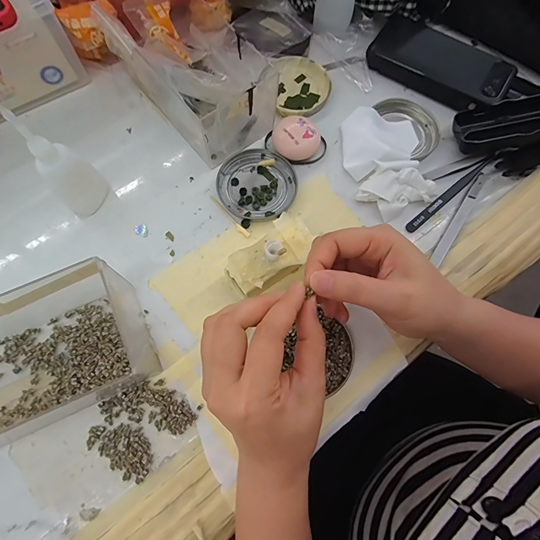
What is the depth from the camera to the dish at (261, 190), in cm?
32.7
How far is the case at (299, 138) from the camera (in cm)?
33.4
